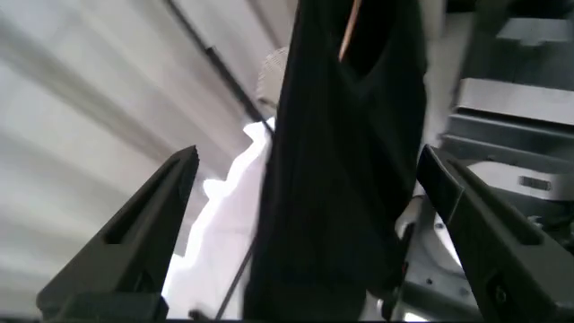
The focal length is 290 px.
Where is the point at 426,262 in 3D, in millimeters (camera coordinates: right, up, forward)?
(161, -112, 325)

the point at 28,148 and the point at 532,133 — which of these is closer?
the point at 532,133

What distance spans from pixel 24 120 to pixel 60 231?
369 mm

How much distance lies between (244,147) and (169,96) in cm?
46.5

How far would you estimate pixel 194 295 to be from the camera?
3.830 ft

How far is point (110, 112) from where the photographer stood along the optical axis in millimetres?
946

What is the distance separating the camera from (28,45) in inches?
29.11

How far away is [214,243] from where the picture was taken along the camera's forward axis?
4.131 feet

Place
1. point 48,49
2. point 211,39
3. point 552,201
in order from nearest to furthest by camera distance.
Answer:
point 552,201, point 48,49, point 211,39

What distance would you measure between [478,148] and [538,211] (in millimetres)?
92

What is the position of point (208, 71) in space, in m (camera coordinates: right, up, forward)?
(-0.306, 0.377, 1.194)

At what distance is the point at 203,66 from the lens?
1.170 m

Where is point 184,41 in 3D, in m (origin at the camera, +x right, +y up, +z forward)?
(-0.369, 0.454, 1.084)

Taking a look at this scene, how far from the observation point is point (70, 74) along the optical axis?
2.719 ft

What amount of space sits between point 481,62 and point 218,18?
40.91 inches

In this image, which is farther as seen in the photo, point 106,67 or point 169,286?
point 169,286

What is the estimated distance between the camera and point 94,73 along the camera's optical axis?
0.876 m

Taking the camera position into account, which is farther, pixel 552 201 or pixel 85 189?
pixel 85 189

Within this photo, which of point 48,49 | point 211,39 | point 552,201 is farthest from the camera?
point 211,39

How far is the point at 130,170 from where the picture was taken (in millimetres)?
1056

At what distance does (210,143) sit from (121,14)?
1.897ft

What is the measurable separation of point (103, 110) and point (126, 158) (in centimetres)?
18.4

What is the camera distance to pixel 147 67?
1001 millimetres
